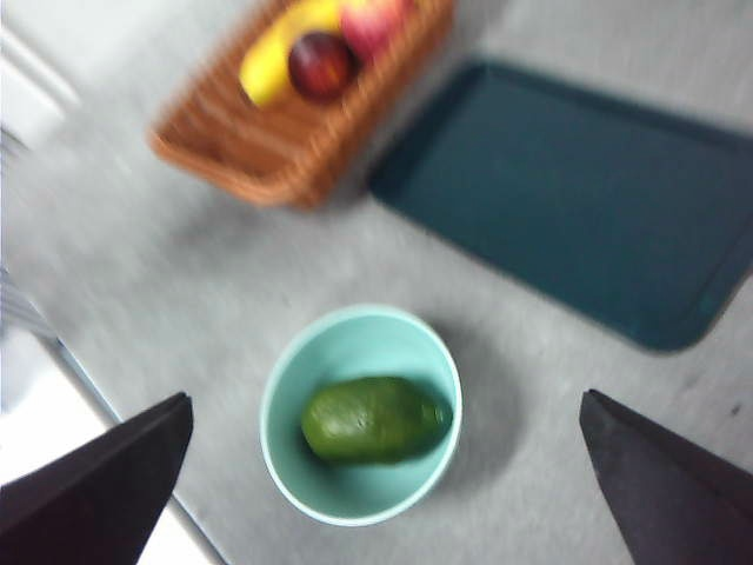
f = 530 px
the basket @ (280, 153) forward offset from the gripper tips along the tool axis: 38.9 centimeters.
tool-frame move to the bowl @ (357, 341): 1.9 centimeters left, then 8.9 centimeters down, then 20.1 centimeters forward.
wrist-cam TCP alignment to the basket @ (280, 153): 9.6 centimeters left, then 0.5 centimeters up.
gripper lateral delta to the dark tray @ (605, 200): 14.7 centimeters right.
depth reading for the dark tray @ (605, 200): 35.7 centimeters.
